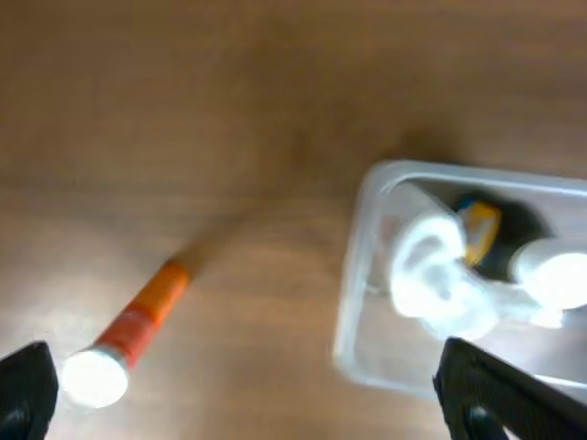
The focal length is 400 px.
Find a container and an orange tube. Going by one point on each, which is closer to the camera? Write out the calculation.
Container: at (574, 347), depth ~ 31.0 cm
Orange tube: at (129, 335), depth ~ 23.9 cm
Depths: 23.9 < 31.0
Closer to the camera: orange tube
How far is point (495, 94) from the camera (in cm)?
27.0
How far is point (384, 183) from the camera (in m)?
0.203
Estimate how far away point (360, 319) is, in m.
0.331
